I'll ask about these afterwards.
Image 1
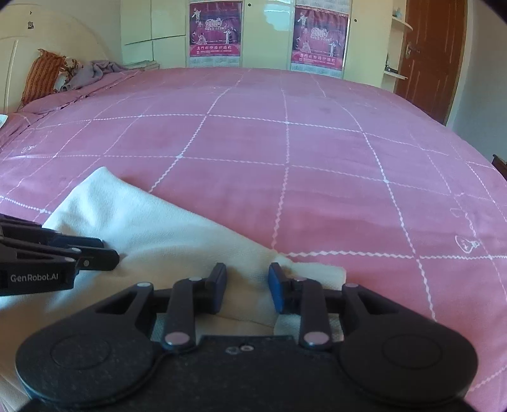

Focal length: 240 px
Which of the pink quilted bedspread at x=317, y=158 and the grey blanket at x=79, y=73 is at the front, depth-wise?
the pink quilted bedspread
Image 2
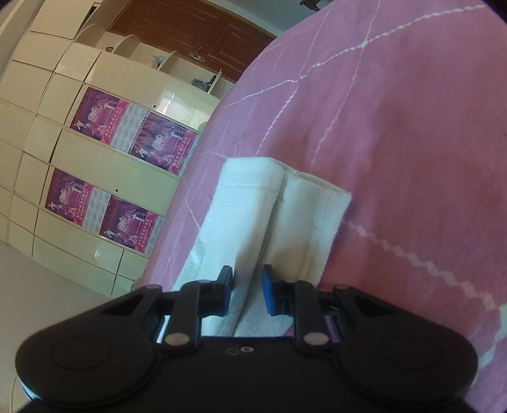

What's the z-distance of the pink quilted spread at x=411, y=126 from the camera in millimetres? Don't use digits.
ninety-four millimetres
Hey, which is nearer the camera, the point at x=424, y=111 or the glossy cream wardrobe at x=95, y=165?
the point at x=424, y=111
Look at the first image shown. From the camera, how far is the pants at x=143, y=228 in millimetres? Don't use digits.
one hundred ninety-four millimetres
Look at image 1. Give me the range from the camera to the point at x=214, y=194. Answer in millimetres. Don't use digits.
two hundred sixty-four millimetres
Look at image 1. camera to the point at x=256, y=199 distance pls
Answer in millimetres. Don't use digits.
two hundred fifty-nine millimetres
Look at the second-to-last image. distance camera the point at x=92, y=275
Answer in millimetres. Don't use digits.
one hundred forty-one millimetres
